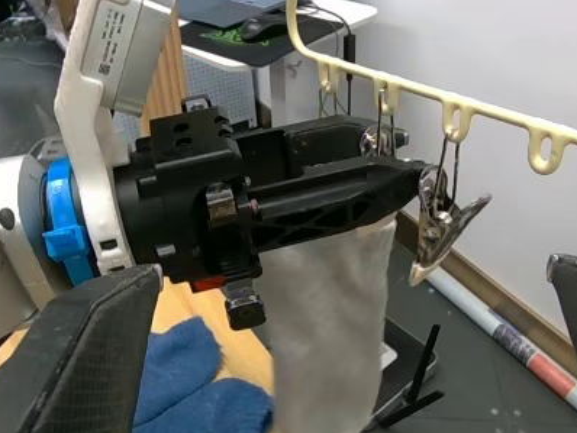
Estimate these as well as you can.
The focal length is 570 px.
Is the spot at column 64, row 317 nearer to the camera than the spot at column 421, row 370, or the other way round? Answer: The spot at column 64, row 317.
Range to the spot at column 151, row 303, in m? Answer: Somewhere near 0.102 meters.
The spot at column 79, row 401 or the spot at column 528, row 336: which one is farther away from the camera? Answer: The more distant is the spot at column 528, row 336.
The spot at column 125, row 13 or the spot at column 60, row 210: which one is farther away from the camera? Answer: The spot at column 60, row 210 is the more distant one.
